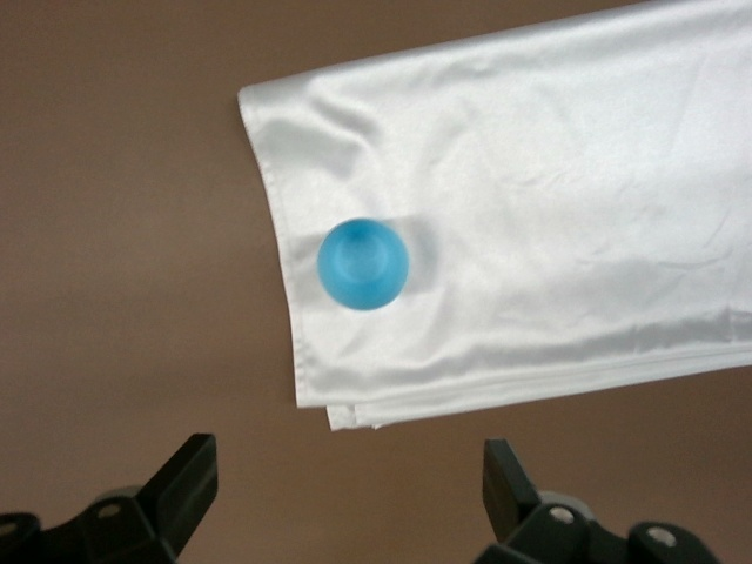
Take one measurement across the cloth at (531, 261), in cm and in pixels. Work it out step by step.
Physical span ≈ 35.5 cm
Opposite edges: (492, 34), (554, 395)
Apparent span = √((554 - 492)² + (395 - 34)²) = 366 px
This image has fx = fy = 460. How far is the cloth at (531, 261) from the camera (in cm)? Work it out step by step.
Distance = focal length × physical span / apparent span = 460 × 35.5 / 366 = 44.6 cm
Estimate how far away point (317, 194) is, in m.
0.442
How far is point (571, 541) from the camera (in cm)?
9.6
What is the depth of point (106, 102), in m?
0.436
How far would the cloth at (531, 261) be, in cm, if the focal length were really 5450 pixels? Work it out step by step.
Distance = focal length × physical span / apparent span = 5450 × 35.5 / 366 = 528.6 cm
